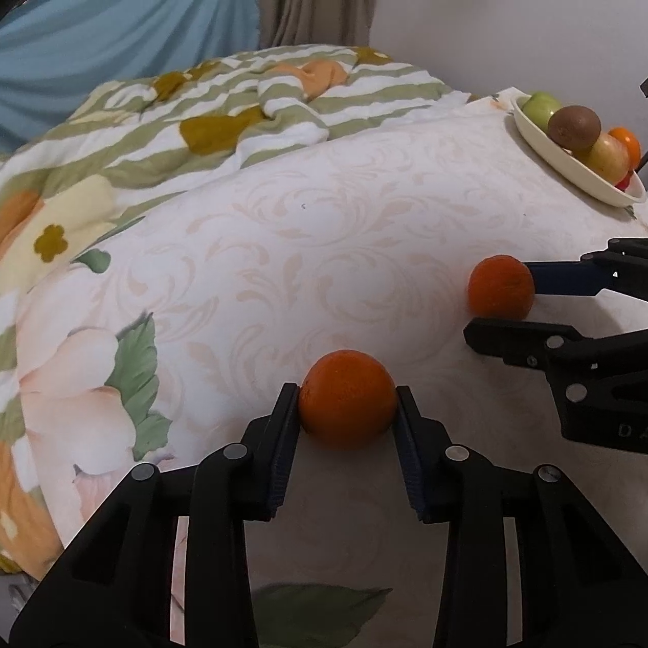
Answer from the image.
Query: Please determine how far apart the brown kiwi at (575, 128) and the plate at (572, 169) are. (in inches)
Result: 1.7
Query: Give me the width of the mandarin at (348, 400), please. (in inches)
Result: 1.3
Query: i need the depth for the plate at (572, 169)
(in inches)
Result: 8.6
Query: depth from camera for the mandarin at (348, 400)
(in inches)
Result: 3.8
